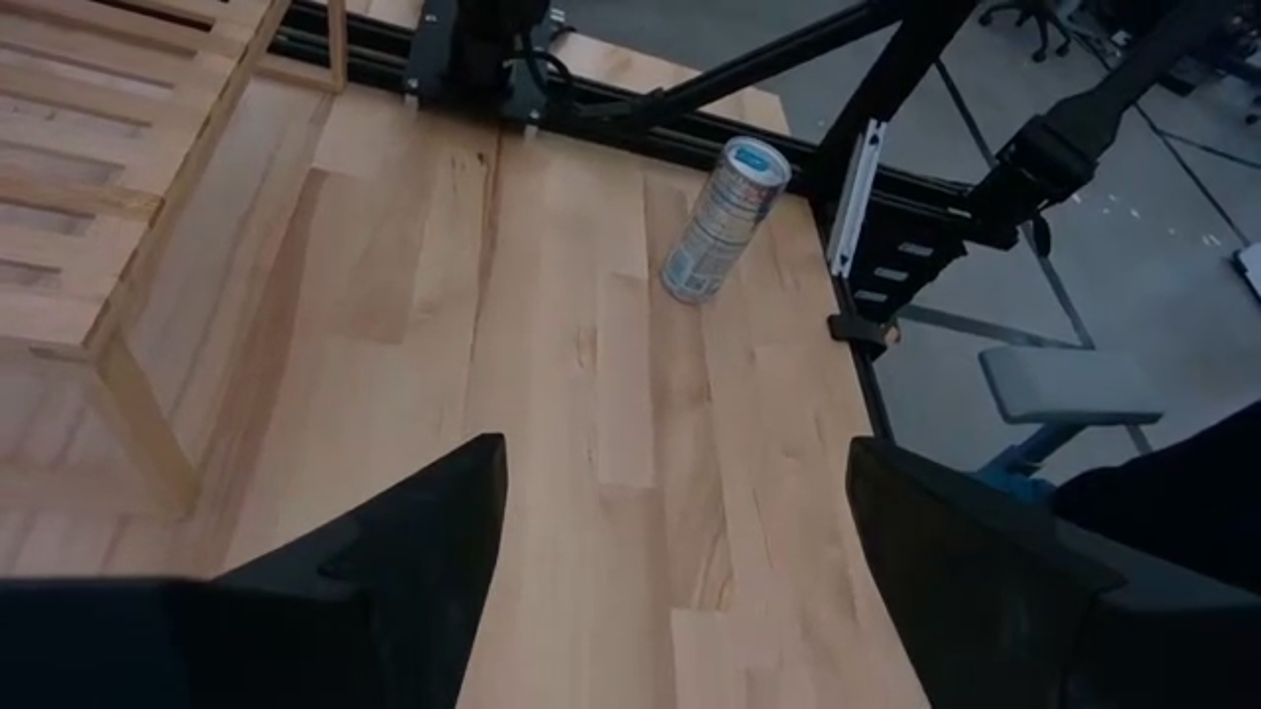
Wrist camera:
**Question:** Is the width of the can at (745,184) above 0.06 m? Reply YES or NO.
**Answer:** NO

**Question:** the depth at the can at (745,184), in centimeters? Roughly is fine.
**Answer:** 45 cm

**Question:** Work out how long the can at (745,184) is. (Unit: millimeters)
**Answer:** 142 mm

